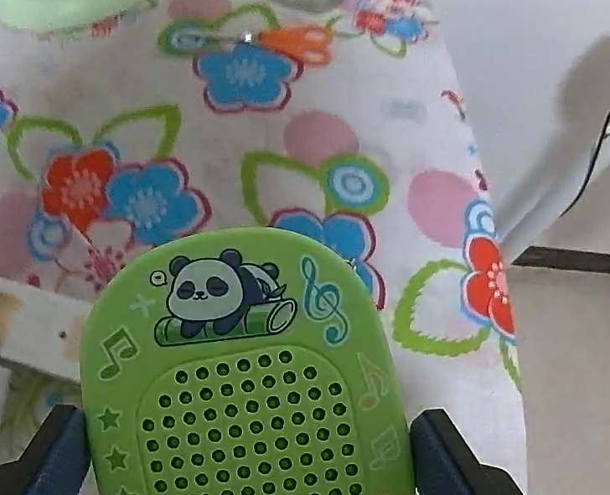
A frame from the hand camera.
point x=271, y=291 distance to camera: 4.7 in.
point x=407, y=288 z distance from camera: 12.4 in.
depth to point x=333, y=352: 4.6 in.
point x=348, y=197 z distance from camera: 13.5 in.
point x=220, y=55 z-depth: 15.7 in.
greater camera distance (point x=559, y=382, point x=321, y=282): Point x=559, y=382.
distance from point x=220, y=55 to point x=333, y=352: 13.5 in.
